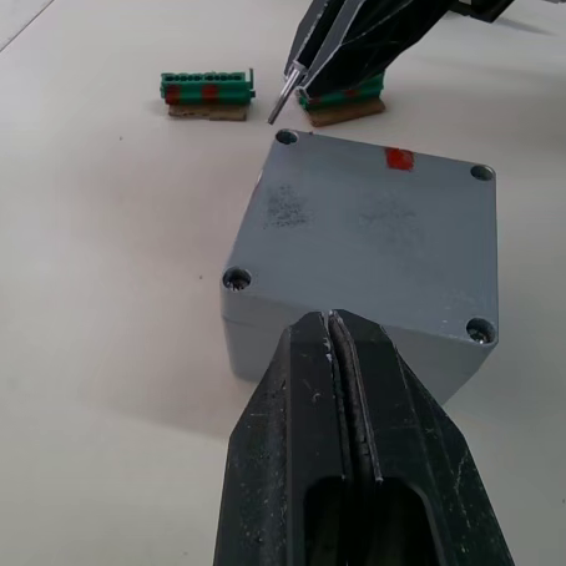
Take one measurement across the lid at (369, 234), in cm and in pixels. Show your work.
Physical span ≈ 7.1 cm
Edge pixels: (242, 225), (496, 243)
Apparent span = √((496 − 242)² + (243 − 225)²) = 255 px
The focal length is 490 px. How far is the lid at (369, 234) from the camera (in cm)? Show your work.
Depth = focal length × physical span / apparent span = 490 × 7.1 / 255 = 13.6 cm
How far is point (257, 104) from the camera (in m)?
0.26
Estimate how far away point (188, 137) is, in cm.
23.7
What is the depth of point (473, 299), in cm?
12.6
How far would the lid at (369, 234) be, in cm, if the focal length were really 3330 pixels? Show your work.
Depth = focal length × physical span / apparent span = 3330 × 7.1 / 255 = 92.7 cm
